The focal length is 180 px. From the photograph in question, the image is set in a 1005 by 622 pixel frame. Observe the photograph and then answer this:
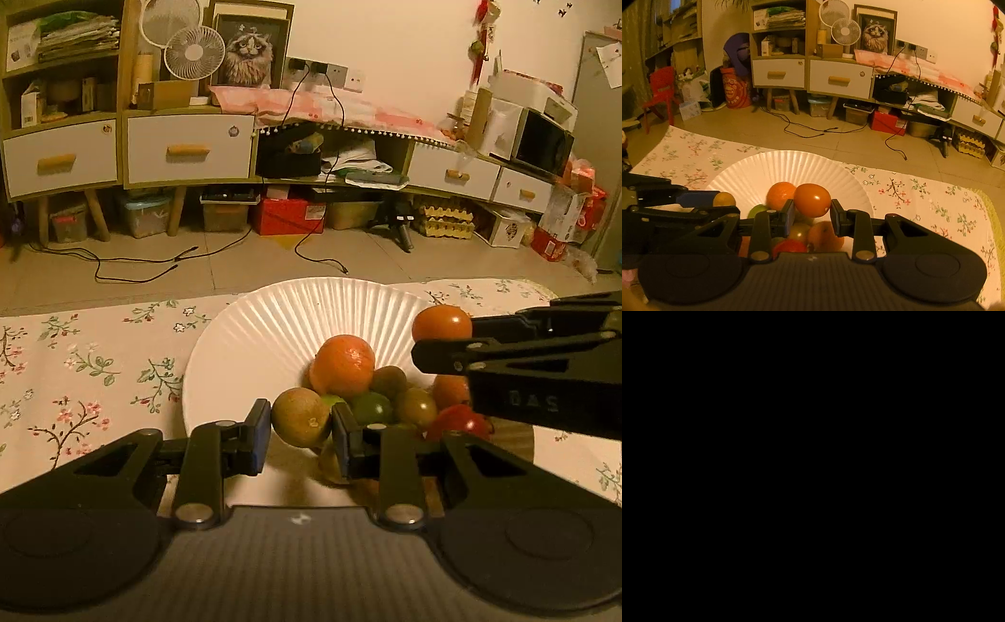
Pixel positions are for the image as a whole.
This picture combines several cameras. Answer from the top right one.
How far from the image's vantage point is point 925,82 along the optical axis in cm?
77.7

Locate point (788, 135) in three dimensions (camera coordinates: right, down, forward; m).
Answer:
(-0.129, -0.157, 1.003)

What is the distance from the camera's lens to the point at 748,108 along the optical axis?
50.67 inches

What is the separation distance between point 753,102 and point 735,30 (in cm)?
69.9

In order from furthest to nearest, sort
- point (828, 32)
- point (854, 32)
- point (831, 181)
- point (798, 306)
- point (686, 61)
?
1. point (686, 61)
2. point (828, 32)
3. point (854, 32)
4. point (831, 181)
5. point (798, 306)

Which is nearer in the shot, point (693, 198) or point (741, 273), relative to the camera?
point (741, 273)

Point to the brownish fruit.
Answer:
(724, 199)

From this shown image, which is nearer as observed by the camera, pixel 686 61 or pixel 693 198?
pixel 693 198

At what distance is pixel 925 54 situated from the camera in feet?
2.828

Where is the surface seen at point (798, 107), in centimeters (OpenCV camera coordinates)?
(-9.1, -37.4, 117.1)

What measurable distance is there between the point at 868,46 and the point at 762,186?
3.833 feet

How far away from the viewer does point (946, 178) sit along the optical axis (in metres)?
0.757

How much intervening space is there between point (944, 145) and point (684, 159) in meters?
1.244

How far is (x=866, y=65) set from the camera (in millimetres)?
834

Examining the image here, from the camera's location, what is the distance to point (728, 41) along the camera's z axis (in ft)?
3.061

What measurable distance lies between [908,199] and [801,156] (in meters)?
0.176

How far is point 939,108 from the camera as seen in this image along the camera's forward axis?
2.714 feet

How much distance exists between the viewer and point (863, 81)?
35.31 inches
